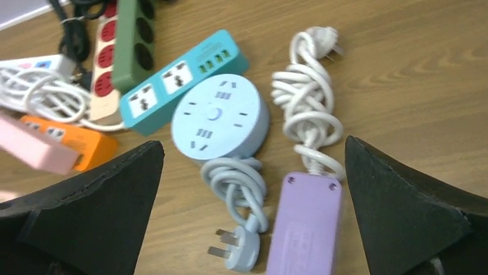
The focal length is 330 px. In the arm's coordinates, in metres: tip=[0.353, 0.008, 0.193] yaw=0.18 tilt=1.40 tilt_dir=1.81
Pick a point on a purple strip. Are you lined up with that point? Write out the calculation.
Purple strip: pixel (303, 242)
Going straight down, the gripper lands at: (316, 207)
Offset right in the picture: about -0.013 m
Offset up in the picture: about -0.026 m
Picture right, in the arm's axes = (cos(yaw), sin(yaw)) = (cos(0.18), sin(0.18)) = (0.984, 0.179)
Picture up, in the arm's axes = (-sin(yaw), cos(yaw)) = (-0.179, 0.984)
Move = offset right * picture right + offset up * picture up = -0.013 * (0.984, 0.179) + (-0.026) * (-0.179, 0.984) = (-0.008, -0.028) m
Goal = tip + move = (0.353, 0.008) + (-0.008, -0.028) = (0.345, -0.020) m
Distance to move = sqrt((-0.008)^2 + (-0.028)^2) = 0.029 m
Lined up (within 0.02 m)? 0.029 >= 0.02, so no
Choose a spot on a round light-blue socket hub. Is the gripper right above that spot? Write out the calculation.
Round light-blue socket hub: pixel (220, 116)
Going straight down, the gripper lands at: (316, 207)
Offset right in the picture: about -0.087 m
Offset up in the picture: about 0.093 m
Picture right, in the arm's axes = (cos(yaw), sin(yaw)) = (cos(0.18), sin(0.18)) = (0.984, 0.179)
Picture up, in the arm's axes = (-sin(yaw), cos(yaw)) = (-0.179, 0.984)
Move = offset right * picture right + offset up * picture up = -0.087 * (0.984, 0.179) + 0.093 * (-0.179, 0.984) = (-0.102, 0.076) m
Goal = tip + move = (0.353, 0.008) + (-0.102, 0.076) = (0.251, 0.084) m
Distance to move = sqrt((-0.102)^2 + 0.076^2) = 0.127 m
Lined up (within 0.02 m)? 0.127 >= 0.02, so no
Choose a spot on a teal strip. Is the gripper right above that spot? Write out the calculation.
Teal strip: pixel (182, 81)
Going straight down, the gripper lands at: (316, 207)
Offset right in the picture: about -0.139 m
Offset up in the picture: about 0.148 m
Picture right, in the arm's axes = (cos(yaw), sin(yaw)) = (cos(0.18), sin(0.18)) = (0.984, 0.179)
Picture up, in the arm's axes = (-sin(yaw), cos(yaw)) = (-0.179, 0.984)
Move = offset right * picture right + offset up * picture up = -0.139 * (0.984, 0.179) + 0.148 * (-0.179, 0.984) = (-0.163, 0.121) m
Goal = tip + move = (0.353, 0.008) + (-0.163, 0.121) = (0.190, 0.129) m
Distance to move = sqrt((-0.163)^2 + 0.121^2) = 0.203 m
Lined up (within 0.02 m)? 0.203 >= 0.02, so no
